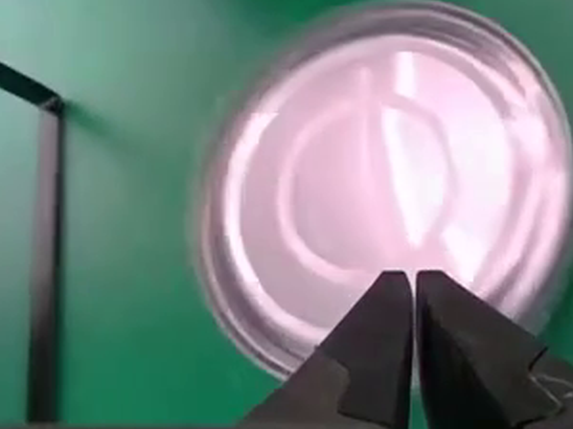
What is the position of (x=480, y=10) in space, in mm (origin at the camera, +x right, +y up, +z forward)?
(53, 56, 162)

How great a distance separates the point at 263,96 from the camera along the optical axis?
0.143 meters

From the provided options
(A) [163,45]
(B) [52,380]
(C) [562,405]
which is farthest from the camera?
(A) [163,45]

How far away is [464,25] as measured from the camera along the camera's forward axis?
12.6 cm

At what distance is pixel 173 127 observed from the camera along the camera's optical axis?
0.207 metres

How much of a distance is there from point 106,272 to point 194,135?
51mm

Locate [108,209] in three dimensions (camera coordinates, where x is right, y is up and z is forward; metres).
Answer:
(-0.057, 0.002, 0.210)

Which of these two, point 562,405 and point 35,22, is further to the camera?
point 35,22

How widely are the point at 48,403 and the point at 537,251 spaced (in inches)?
6.03

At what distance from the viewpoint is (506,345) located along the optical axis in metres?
0.073

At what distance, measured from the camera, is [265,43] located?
0.648 ft

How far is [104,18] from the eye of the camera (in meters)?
0.242

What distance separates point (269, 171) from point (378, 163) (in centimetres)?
2.5

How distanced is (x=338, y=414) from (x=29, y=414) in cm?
16.8

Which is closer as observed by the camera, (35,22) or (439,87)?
(439,87)

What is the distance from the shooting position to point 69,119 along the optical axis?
0.767 feet

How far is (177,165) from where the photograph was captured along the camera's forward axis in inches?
7.91

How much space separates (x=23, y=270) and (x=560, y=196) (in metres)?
0.177

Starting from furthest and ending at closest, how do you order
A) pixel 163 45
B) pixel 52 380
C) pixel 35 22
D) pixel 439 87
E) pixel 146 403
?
pixel 35 22 > pixel 163 45 > pixel 52 380 > pixel 146 403 > pixel 439 87

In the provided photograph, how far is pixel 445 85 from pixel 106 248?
125mm

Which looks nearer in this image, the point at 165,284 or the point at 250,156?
the point at 250,156

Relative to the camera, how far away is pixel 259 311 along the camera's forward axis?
13.1 centimetres

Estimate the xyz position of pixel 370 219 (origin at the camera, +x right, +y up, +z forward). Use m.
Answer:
(0.018, -0.001, 0.129)
